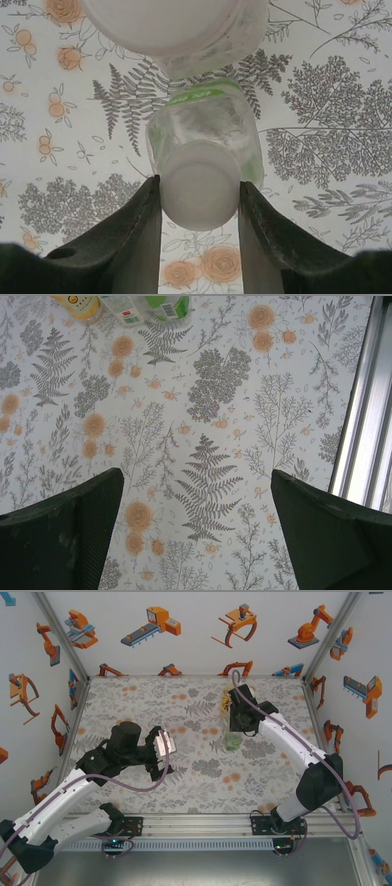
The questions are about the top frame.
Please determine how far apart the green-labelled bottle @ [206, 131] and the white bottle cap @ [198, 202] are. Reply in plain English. The straight-line distance between the green-labelled bottle @ [206, 131] and the white bottle cap @ [198, 202] is 4.6 centimetres.
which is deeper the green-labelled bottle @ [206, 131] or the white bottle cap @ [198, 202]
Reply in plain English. Depth comparison of the green-labelled bottle @ [206, 131] and the white bottle cap @ [198, 202]: the farther is the green-labelled bottle.
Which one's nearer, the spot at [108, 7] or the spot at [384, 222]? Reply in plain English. Looking at the spot at [108, 7] and the spot at [384, 222], what sits nearer the lens is the spot at [108, 7].
